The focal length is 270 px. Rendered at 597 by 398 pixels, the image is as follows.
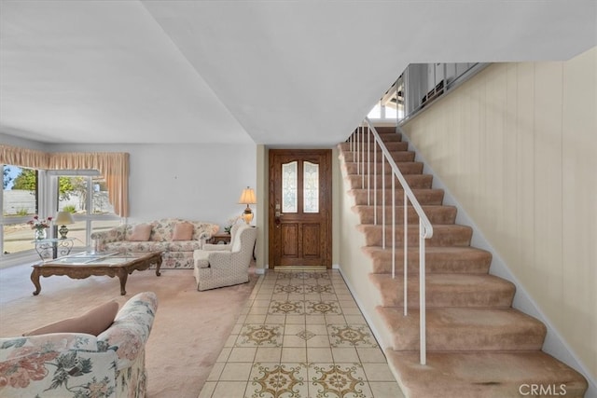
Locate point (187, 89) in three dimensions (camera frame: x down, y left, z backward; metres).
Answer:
(-1.31, 1.31, -3.24)

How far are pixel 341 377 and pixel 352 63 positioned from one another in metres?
2.20

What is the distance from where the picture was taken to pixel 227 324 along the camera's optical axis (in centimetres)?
285

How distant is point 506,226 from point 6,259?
8094 mm

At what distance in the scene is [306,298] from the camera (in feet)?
11.6

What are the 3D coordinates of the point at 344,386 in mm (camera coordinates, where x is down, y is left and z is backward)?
(1300, -320, -1892)

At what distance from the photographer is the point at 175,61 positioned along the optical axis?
2.60m

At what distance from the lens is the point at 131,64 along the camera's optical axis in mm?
2648

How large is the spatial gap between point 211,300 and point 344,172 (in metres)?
2.50

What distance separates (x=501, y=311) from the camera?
209 centimetres

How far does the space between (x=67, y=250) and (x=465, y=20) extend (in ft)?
25.7

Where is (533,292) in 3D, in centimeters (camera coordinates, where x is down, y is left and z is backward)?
(69, -174, -202)

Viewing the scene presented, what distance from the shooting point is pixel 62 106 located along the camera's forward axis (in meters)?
3.81

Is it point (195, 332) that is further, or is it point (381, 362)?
point (195, 332)

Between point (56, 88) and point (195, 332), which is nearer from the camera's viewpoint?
point (195, 332)

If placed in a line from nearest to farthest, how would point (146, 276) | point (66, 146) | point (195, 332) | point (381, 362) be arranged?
1. point (381, 362)
2. point (195, 332)
3. point (146, 276)
4. point (66, 146)

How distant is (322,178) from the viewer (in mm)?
5113

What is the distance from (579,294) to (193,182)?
6097 millimetres

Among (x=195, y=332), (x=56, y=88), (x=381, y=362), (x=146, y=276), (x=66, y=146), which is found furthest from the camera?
(x=66, y=146)

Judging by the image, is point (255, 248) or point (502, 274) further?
point (255, 248)

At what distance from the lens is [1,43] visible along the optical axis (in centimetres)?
227

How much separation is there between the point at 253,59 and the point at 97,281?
4.53m

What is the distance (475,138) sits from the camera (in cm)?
270
